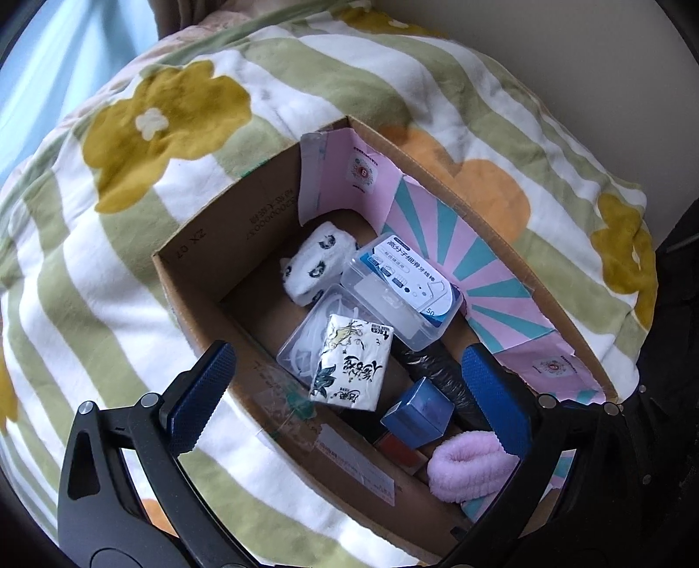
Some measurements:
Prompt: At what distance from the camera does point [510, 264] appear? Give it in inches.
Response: 6.0 inches.

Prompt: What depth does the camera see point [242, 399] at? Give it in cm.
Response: 11.4 centimeters.

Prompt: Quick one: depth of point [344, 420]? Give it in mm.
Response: 183 millimeters.

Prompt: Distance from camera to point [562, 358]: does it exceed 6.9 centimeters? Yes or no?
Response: Yes.

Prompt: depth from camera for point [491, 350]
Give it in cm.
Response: 20.0 centimeters.

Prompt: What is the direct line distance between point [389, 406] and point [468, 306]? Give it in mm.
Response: 105 millimeters.

